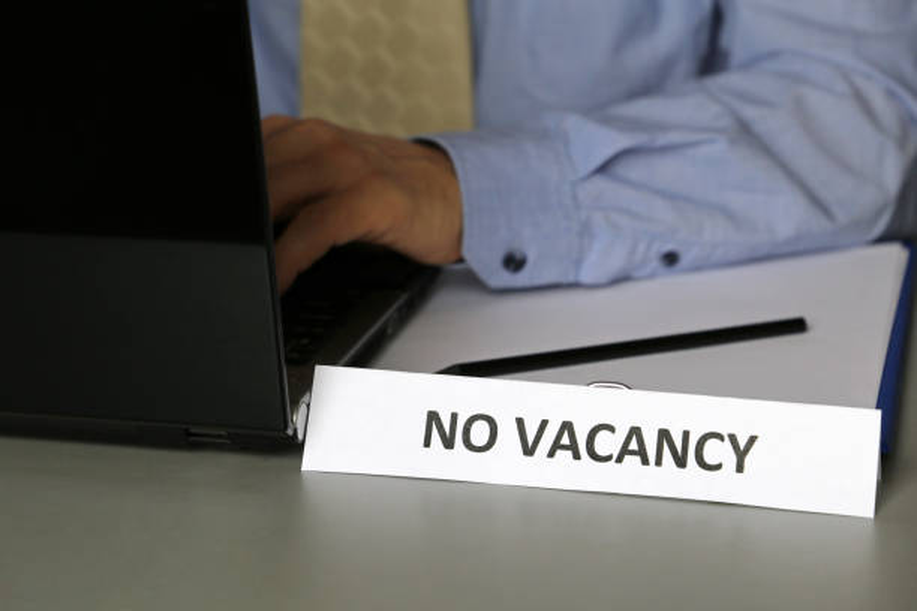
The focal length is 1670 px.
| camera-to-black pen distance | 0.755m |
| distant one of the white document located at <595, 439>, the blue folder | The blue folder |
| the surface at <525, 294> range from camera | 0.871m |
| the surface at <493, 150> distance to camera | 0.891m |
